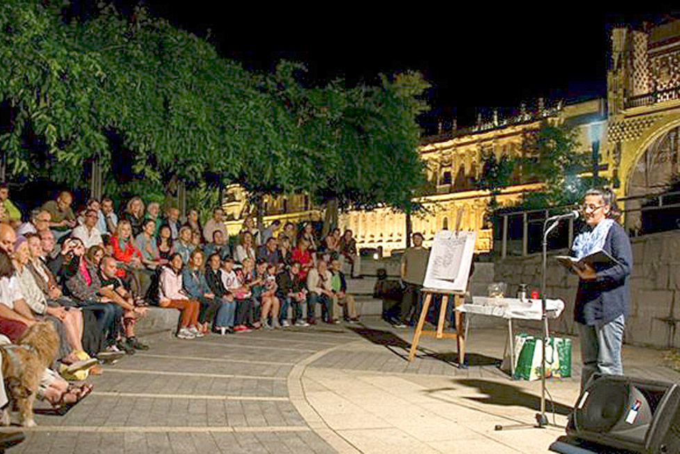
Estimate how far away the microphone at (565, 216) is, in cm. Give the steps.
Edge pixels: (547, 218), (579, 216)
Physical size across the line of sight ≈ 29.3 cm
Size in the image = √((579 - 547)² + (218 - 216)²) = 32 px
Focal length ≈ 680 px
Depth = focal length · physical size / size in the image = 680 · 29.3 / 32 = 622.6 cm
